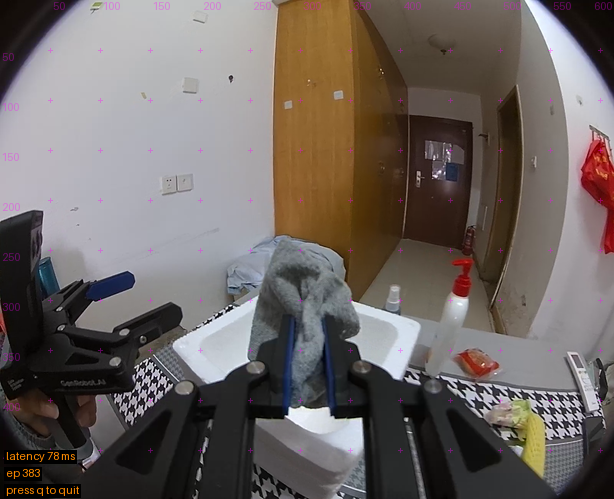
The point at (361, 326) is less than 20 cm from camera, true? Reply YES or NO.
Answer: NO
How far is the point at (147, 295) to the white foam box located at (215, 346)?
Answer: 101.4 cm
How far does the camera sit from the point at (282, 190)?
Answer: 158.5 cm
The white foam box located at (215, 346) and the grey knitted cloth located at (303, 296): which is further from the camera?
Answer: the white foam box
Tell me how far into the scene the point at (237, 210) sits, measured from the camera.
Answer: 137.1 cm
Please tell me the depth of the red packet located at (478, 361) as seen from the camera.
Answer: 30.6 cm
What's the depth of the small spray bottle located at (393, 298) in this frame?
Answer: 36.1 cm
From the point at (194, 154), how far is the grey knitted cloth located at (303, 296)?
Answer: 120.1 cm
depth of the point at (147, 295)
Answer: 94.4 cm
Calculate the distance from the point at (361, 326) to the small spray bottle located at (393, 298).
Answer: 14.5 cm
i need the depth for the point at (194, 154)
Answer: 101.1 cm
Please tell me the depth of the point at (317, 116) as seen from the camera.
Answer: 126.6 cm
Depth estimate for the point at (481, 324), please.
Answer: 151.1 cm
